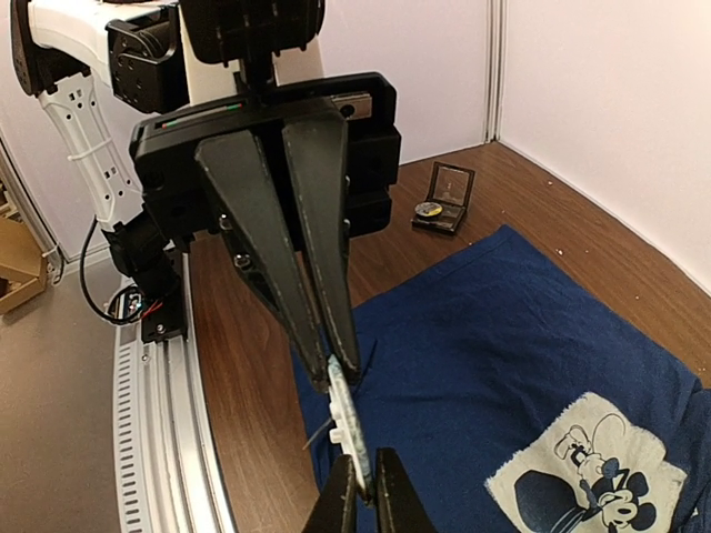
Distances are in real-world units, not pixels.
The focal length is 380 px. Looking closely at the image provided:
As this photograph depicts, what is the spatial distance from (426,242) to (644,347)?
34.7 cm

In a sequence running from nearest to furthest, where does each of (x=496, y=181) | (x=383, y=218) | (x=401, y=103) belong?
(x=383, y=218) < (x=496, y=181) < (x=401, y=103)

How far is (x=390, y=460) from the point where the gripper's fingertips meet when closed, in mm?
14

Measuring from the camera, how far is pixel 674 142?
1.410 ft

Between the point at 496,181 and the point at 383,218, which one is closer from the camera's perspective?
the point at 383,218

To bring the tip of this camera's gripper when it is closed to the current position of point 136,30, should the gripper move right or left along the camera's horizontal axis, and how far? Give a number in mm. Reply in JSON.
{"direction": "left", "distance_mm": 141}

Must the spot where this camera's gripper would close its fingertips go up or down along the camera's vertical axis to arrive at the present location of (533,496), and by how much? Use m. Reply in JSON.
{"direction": "down", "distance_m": 0.160}

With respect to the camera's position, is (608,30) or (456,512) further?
(608,30)

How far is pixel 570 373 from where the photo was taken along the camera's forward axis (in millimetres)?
365

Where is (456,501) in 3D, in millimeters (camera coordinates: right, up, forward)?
(85, -214, 285)

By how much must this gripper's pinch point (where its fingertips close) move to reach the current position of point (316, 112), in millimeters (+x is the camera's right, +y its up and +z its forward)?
(-16, 103, 22)

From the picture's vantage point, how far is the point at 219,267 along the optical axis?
559 millimetres

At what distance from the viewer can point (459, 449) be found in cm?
32.4

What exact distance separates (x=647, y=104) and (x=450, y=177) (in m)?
0.37

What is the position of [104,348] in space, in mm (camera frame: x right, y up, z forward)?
(-370, -122, 449)

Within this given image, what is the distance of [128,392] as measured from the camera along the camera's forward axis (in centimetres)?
39.2

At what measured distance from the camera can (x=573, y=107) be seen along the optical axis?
0.60 m

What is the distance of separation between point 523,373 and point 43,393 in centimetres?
63.9

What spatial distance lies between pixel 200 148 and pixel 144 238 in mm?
395

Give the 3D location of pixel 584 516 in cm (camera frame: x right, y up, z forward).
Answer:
(20.4, -23.2, 24.8)

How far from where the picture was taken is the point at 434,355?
0.41m

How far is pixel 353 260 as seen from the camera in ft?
1.78

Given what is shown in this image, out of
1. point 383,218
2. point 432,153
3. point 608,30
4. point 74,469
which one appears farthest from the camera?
point 432,153

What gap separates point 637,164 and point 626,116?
0.284 ft

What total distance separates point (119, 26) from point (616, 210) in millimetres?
757

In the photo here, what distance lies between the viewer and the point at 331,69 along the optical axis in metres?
0.63

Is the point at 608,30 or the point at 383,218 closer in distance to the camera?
the point at 383,218
